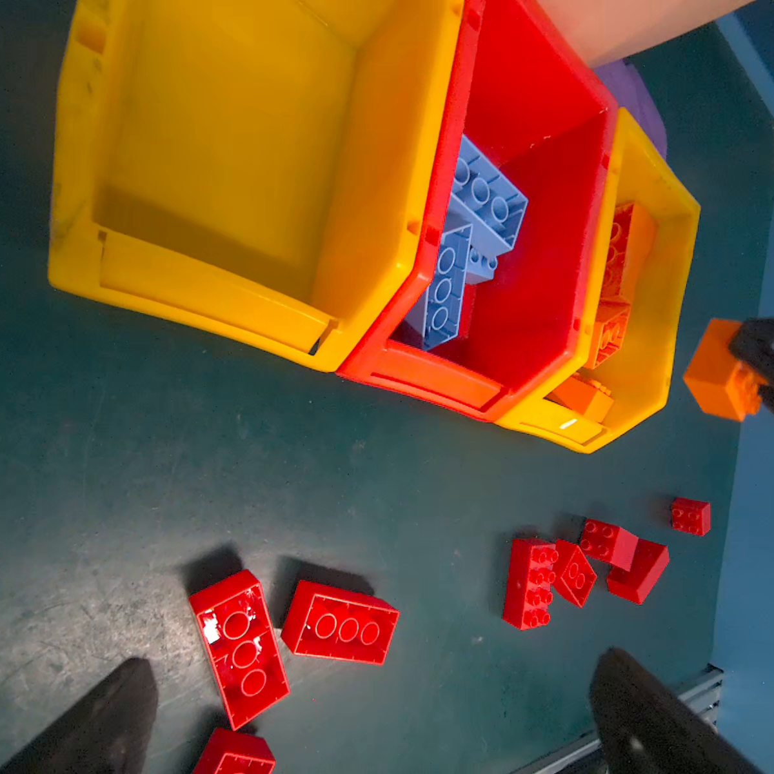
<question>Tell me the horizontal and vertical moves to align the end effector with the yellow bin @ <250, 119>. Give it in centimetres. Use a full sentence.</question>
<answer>Getting the TCP in line with the yellow bin @ <250, 119> takes 5.5cm to the left and 11.5cm up.</answer>
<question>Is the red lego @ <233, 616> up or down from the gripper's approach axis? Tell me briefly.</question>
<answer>Move the gripper down.</answer>
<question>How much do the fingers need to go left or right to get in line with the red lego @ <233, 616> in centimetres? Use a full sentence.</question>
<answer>The left/right gap between the gripper fingers and the red lego @ <233, 616> measures 6.6cm to the left.</answer>
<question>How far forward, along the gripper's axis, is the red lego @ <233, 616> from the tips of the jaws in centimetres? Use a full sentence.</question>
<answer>To be level with the red lego @ <233, 616>, the gripper must still advance 9.0cm.</answer>
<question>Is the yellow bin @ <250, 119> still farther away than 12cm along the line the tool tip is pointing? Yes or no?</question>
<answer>Yes</answer>
